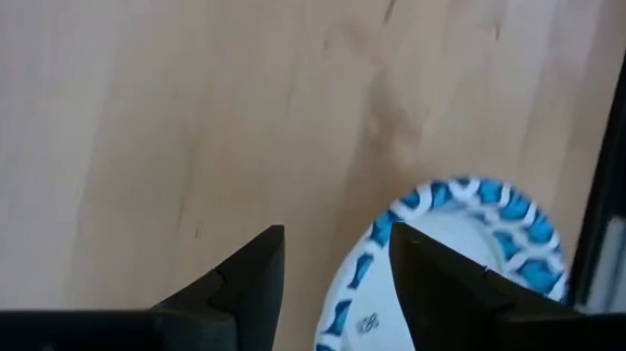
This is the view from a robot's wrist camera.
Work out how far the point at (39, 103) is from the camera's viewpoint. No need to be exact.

Roughly 0.15 m

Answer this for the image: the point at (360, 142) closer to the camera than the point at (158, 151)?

No

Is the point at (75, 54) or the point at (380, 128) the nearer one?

The point at (75, 54)

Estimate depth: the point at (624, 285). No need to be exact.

Roughly 0.30 m

